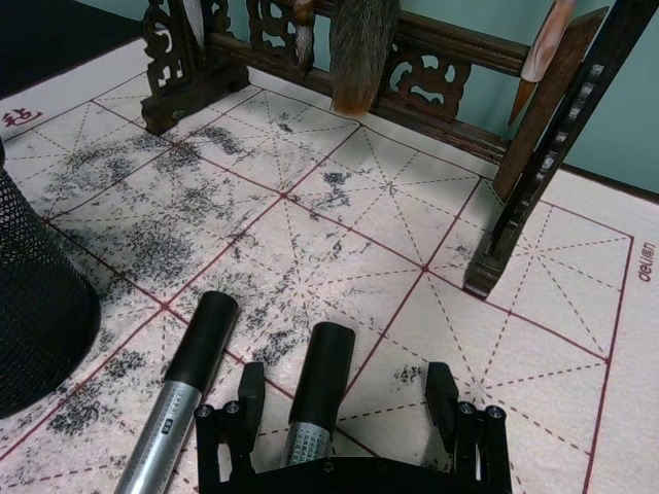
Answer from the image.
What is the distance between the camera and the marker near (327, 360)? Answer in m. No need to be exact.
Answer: 0.17
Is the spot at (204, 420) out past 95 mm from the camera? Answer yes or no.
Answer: yes
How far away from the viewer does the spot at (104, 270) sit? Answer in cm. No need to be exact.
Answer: 22
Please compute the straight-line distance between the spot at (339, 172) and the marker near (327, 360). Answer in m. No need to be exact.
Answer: 0.15
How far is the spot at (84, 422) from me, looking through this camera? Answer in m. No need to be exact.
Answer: 0.17
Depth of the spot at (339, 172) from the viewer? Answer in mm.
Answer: 278
